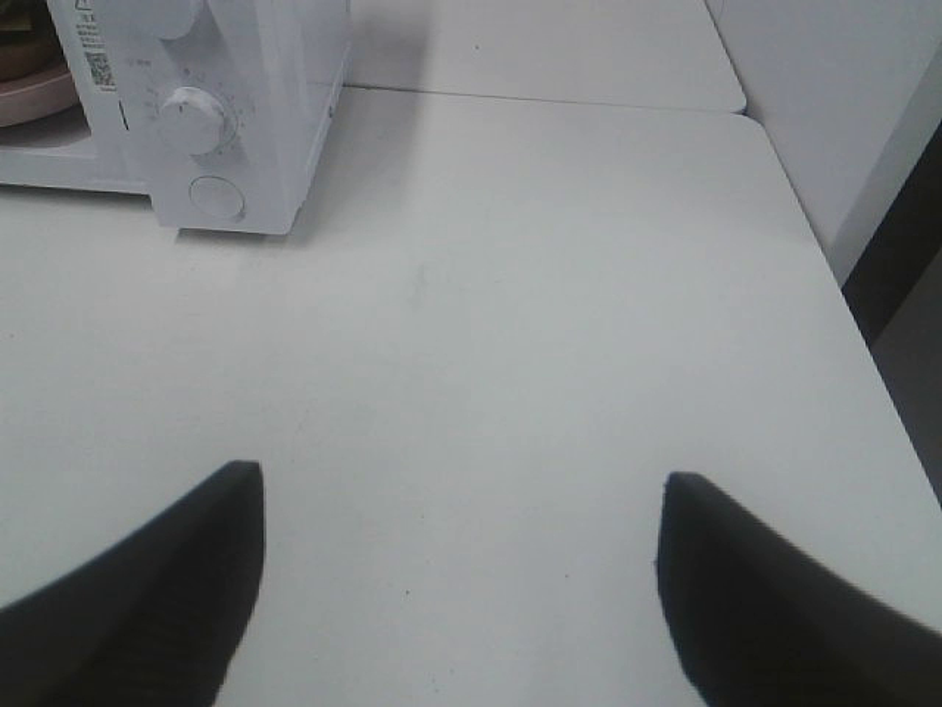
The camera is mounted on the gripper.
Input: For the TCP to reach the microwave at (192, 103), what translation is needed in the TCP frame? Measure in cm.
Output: 15.7 left, 3.9 up, 35.7 forward
